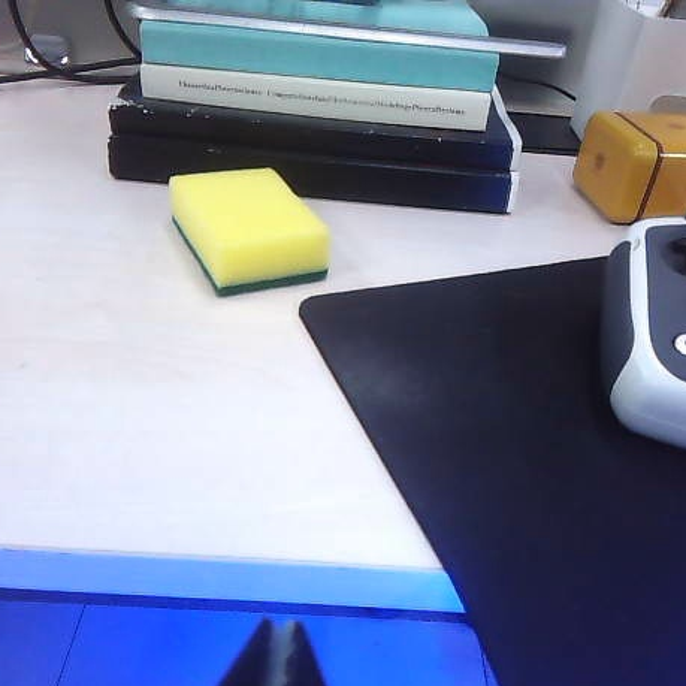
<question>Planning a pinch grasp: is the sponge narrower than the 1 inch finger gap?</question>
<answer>no</answer>
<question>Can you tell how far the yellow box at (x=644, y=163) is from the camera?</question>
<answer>Close to 18.6 inches.</answer>
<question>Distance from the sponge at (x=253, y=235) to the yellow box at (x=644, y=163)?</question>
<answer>I'd say 11.1 inches.</answer>
